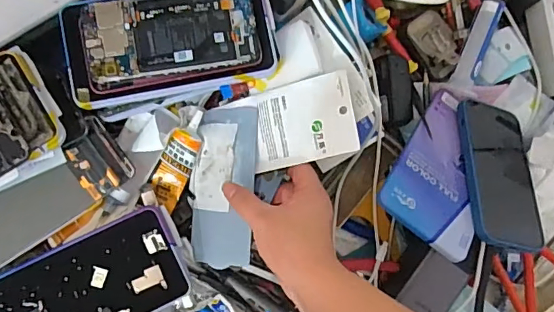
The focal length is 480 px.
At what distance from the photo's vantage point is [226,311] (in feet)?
1.621

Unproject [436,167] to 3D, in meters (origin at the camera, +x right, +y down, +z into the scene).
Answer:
(0.161, 0.012, 0.488)

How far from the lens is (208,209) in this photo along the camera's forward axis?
491 mm

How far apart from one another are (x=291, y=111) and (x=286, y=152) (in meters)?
0.040

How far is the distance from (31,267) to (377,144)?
1.216 feet

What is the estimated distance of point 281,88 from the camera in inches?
18.74

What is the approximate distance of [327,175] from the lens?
0.515 metres

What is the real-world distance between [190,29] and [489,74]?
337 millimetres

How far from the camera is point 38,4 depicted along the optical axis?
409 mm

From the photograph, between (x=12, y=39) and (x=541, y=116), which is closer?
(x=12, y=39)

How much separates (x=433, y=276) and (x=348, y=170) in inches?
5.35

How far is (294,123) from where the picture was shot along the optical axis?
18.38 inches

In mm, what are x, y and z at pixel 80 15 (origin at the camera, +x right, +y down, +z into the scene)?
(-179, -128, 431)

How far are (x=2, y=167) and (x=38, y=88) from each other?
0.260 feet

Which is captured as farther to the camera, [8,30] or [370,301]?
[8,30]

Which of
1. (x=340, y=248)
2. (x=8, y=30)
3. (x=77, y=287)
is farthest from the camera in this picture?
(x=340, y=248)

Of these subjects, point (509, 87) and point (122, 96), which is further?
point (509, 87)

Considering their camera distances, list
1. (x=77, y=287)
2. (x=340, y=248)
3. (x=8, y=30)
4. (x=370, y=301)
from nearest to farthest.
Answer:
(x=370, y=301) < (x=8, y=30) < (x=77, y=287) < (x=340, y=248)

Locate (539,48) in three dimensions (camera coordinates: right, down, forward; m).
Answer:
(0.316, -0.129, 0.581)

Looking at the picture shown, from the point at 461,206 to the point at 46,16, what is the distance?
0.433m

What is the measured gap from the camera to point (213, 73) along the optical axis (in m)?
0.443

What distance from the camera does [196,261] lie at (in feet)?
1.603

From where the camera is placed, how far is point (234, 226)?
1.567 ft
